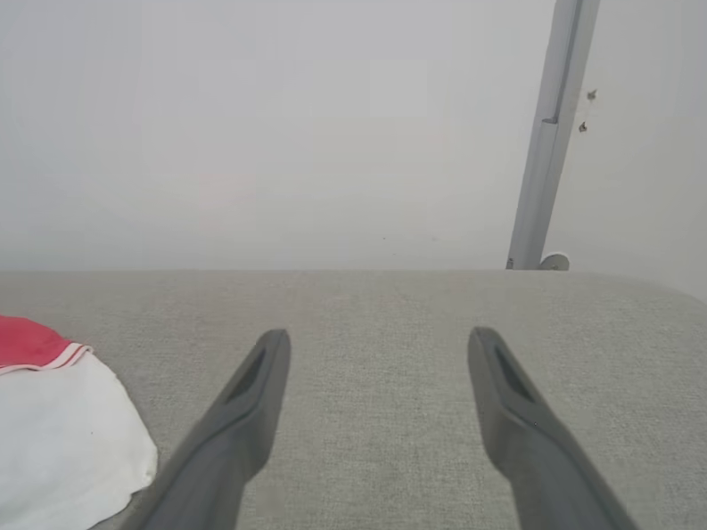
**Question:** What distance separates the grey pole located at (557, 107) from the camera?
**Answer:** Approx. 51.0 cm

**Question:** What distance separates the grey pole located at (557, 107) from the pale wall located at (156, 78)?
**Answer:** Approx. 45.4 cm

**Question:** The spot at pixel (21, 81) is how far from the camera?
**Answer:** Approx. 47.0 cm

